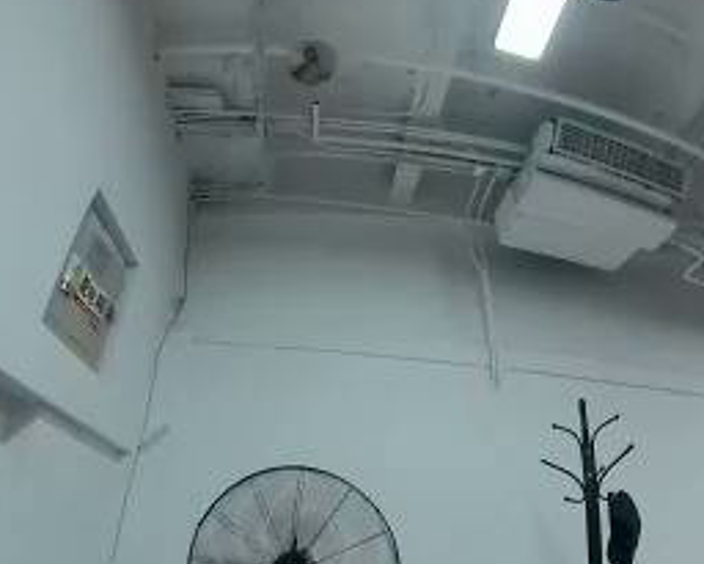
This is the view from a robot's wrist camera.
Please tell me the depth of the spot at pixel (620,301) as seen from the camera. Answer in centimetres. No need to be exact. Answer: 270 cm.
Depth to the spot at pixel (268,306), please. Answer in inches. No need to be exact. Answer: 91 in.
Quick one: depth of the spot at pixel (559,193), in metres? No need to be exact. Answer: 2.24 m.
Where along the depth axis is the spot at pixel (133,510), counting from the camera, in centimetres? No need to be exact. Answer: 151 cm.
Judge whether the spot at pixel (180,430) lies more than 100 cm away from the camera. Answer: Yes.
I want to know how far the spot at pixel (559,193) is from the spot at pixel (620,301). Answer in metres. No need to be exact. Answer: 1.04 m.
